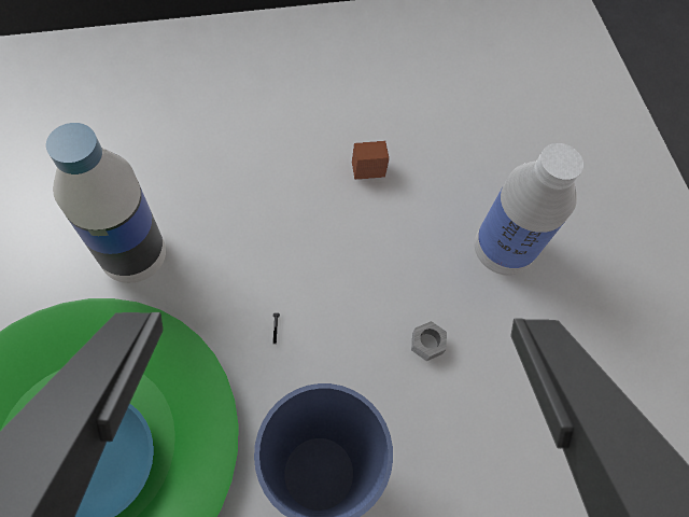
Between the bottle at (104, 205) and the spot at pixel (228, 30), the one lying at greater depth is the spot at pixel (228, 30).
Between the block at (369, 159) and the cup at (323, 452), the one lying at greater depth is the block.
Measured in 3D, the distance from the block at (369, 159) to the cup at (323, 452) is 248 millimetres.
